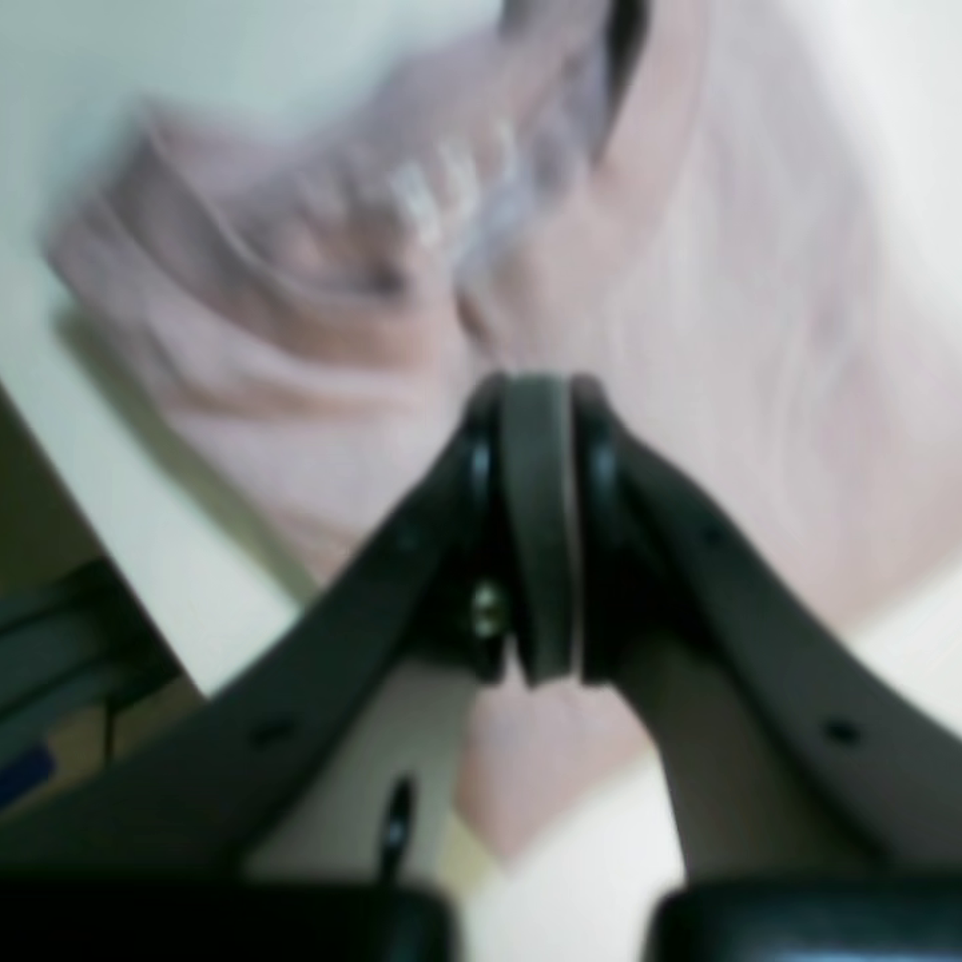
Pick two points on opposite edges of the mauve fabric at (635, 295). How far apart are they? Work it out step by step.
Real size ≈ 20.3 cm
Opposite edges: (253, 503), (862, 173)
Size in the image = sqrt((862 - 253)^2 + (503 - 173)^2) = 693 px
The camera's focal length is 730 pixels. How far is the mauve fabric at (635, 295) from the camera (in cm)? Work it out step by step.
Depth = focal length * real size / size in the image = 730 * 20.3 / 693 = 21.4 cm
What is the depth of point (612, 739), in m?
0.228
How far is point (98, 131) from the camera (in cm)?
20.0
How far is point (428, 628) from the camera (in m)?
0.078
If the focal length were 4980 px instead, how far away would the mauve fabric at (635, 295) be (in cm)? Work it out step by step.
Depth = focal length * real size / size in the image = 4980 * 20.3 / 693 = 145.9 cm
